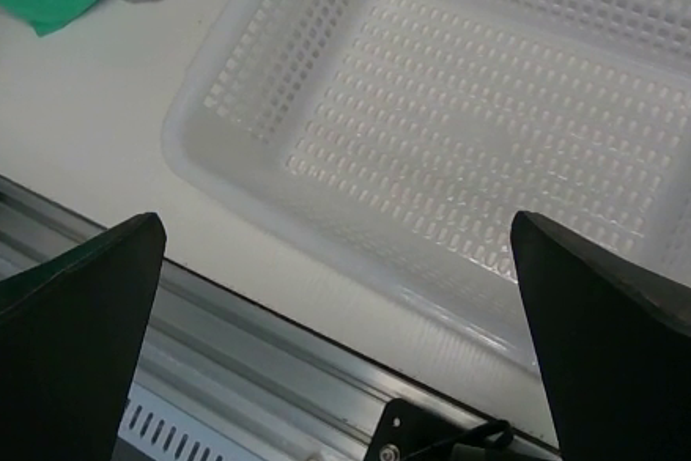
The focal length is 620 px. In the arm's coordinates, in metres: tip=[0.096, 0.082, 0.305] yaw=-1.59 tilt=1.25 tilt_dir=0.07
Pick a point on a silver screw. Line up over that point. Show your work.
Silver screw: at (389, 455)
Spot straight below the gripper: (435, 308)
Error right in the image: about -0.045 m
Error up in the image: about -0.082 m
Image right, in the arm's axes = (cos(yaw), sin(yaw)) = (cos(-1.59), sin(-1.59)) = (-0.019, -1.000)
Image up, in the arm's axes = (-sin(yaw), cos(yaw)) = (1.000, -0.019)
Move = error right * image right + error up * image up = -0.045 * (-0.019, -1.000) + (-0.082) * (1.000, -0.019) = (-0.081, 0.047) m
New position = tip + move = (0.096, 0.082) + (-0.081, 0.047) = (0.015, 0.129) m
Distance to move = sqrt((-0.081)^2 + 0.047^2) = 0.094 m
Lined up to begin with (within 0.02 m)? 0.094 >= 0.02, so no
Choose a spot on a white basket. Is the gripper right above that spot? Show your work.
White basket: at (444, 54)
Spot straight below the gripper: (435, 308)
Error right in the image: about 0.006 m
Error up in the image: about 0.206 m
Image right, in the arm's axes = (cos(yaw), sin(yaw)) = (cos(-1.59), sin(-1.59)) = (-0.019, -1.000)
Image up, in the arm's axes = (-sin(yaw), cos(yaw)) = (1.000, -0.019)
Move = error right * image right + error up * image up = 0.006 * (-0.019, -1.000) + 0.206 * (1.000, -0.019) = (0.206, -0.010) m
New position = tip + move = (0.096, 0.082) + (0.206, -0.010) = (0.302, 0.072) m
Distance to move = sqrt(0.206^2 + (-0.010)^2) = 0.206 m
Lined up (within 0.02 m)? 0.206 >= 0.02, so no
